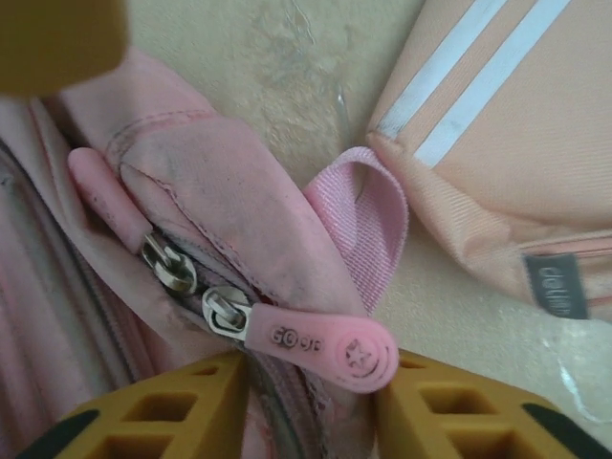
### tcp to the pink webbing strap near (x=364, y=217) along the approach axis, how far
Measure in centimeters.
3.2 centimeters

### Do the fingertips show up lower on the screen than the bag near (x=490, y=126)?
yes

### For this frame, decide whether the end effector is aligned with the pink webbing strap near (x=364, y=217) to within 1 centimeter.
no

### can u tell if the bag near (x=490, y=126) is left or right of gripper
right

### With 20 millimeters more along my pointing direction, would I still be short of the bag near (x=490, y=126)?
yes

